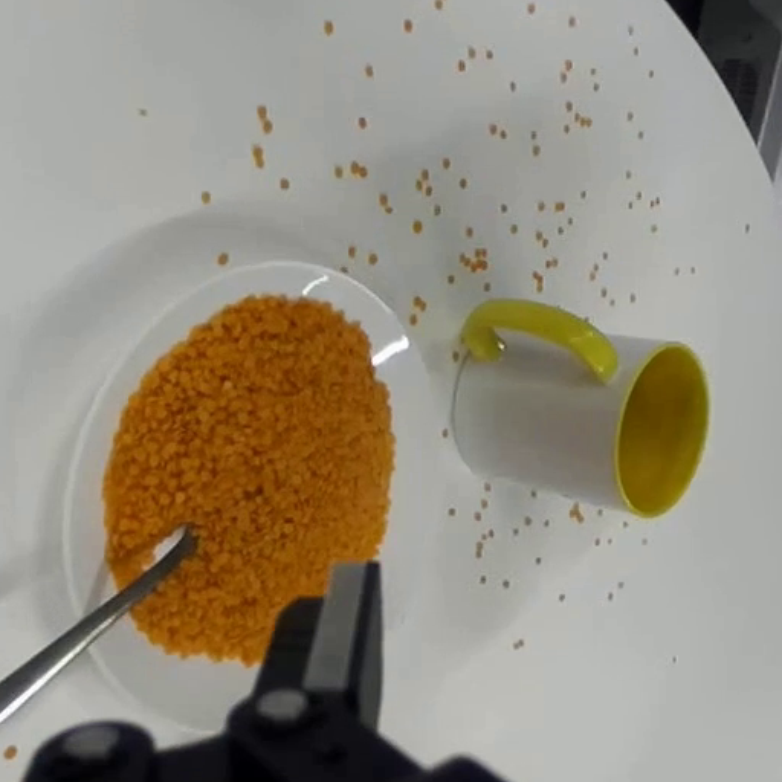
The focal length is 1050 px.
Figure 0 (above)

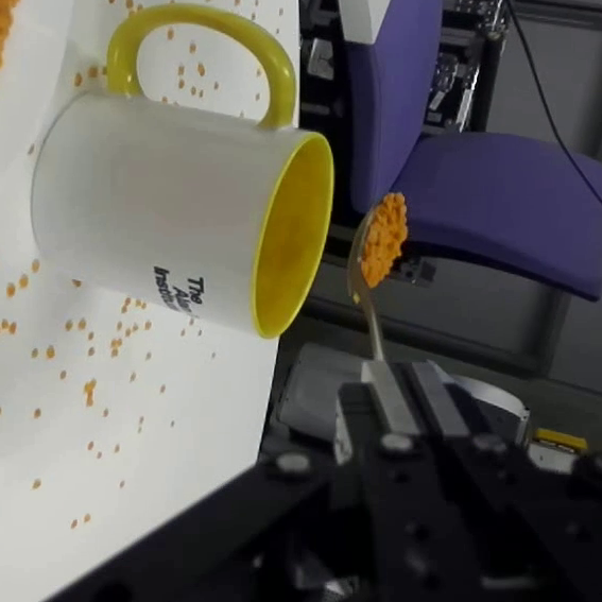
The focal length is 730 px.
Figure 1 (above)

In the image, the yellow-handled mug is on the left.
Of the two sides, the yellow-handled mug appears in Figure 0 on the right.
